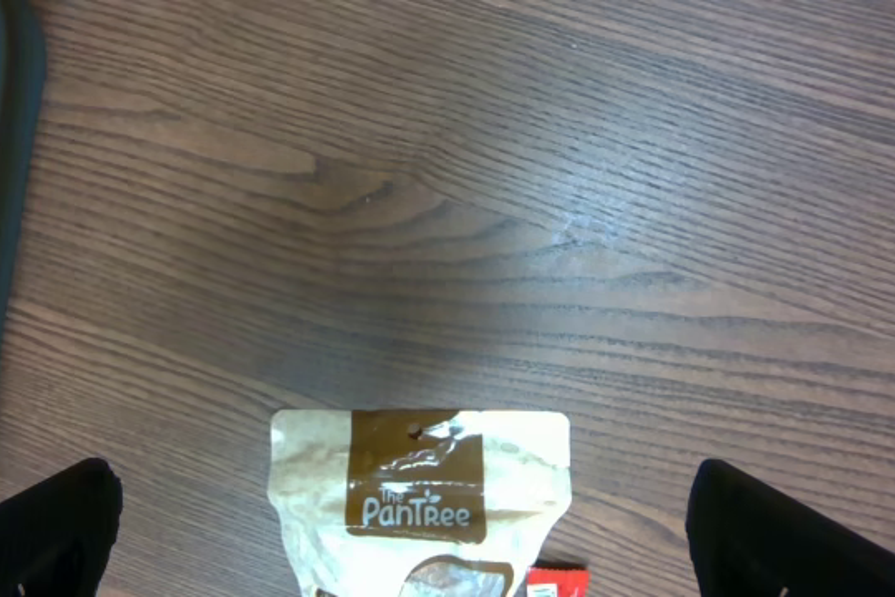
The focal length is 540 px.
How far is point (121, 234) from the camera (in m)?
0.29
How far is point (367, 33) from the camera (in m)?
0.26
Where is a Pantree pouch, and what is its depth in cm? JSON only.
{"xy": [420, 495], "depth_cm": 27.1}
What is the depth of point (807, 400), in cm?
26.4
